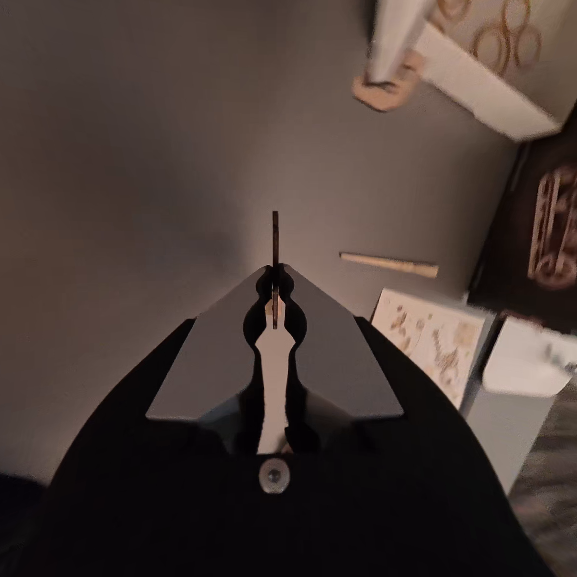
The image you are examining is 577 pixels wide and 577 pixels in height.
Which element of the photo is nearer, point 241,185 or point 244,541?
point 244,541

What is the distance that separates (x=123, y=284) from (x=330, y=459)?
7.02 inches

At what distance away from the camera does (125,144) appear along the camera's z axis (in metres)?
0.160

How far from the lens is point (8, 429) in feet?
0.577

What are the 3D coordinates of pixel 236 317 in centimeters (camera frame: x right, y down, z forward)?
(-1.9, 1.1, 9.6)

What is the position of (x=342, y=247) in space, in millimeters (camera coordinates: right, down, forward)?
(45, -35, 223)

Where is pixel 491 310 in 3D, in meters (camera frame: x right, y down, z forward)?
(0.188, 0.020, 0.255)

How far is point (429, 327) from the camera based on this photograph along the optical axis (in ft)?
0.892

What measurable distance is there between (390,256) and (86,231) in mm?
232

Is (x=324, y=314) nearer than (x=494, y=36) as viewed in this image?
Yes

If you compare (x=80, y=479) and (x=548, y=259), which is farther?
(x=548, y=259)

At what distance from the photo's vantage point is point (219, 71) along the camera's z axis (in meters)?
0.166

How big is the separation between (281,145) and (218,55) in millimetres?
63

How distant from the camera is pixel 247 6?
0.535 ft

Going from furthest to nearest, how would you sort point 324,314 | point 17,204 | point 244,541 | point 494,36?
point 494,36 → point 17,204 → point 324,314 → point 244,541

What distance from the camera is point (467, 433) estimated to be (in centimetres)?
6.2

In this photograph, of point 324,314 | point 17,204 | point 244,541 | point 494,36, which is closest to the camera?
point 244,541

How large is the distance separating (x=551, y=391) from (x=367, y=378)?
0.450 m

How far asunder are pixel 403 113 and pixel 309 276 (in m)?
0.146

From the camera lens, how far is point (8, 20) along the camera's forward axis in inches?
5.19

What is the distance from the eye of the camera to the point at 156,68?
0.156 m

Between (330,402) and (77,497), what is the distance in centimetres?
5.5

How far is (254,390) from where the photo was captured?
2.92 inches
